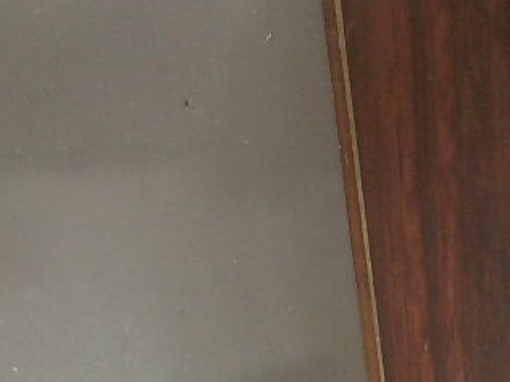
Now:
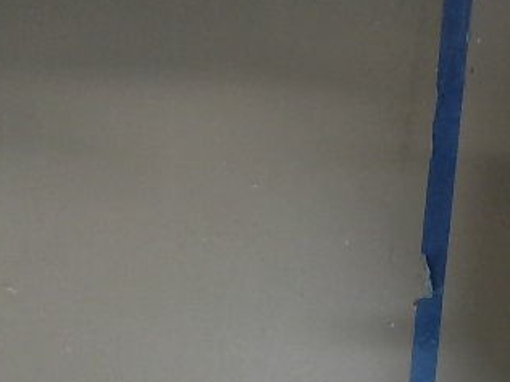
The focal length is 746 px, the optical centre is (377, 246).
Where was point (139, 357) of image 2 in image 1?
out of view
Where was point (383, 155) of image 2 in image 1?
out of view
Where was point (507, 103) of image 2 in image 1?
out of view
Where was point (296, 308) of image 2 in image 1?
out of view
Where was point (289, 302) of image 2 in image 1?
out of view
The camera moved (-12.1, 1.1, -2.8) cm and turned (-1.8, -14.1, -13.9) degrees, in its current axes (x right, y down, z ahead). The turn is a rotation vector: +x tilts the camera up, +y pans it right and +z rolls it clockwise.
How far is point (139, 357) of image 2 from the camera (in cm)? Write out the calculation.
Same point in image 1: out of view, so can't triangulate
Depth by eye: about 26.0 cm
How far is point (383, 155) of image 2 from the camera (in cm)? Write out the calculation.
Same point in image 1: out of view, so can't triangulate
Depth by eye: about 26.1 cm
